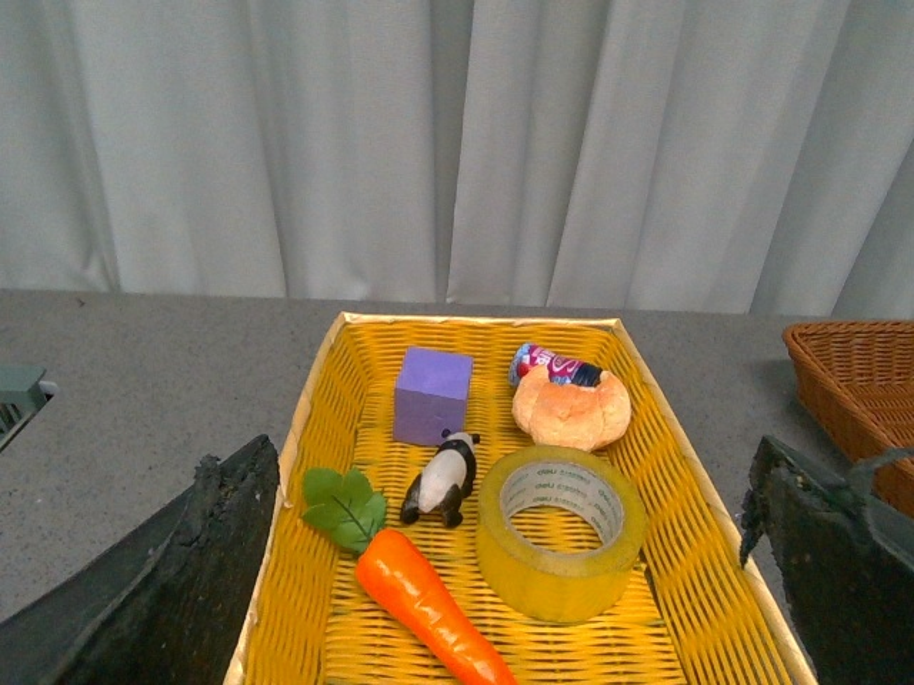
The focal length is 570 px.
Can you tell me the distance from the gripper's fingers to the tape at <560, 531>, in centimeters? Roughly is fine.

roughly 35 centimeters

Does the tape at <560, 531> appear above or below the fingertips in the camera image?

below

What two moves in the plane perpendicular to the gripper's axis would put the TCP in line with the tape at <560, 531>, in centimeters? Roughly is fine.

7 centimeters right, 27 centimeters down

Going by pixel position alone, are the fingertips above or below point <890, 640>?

above

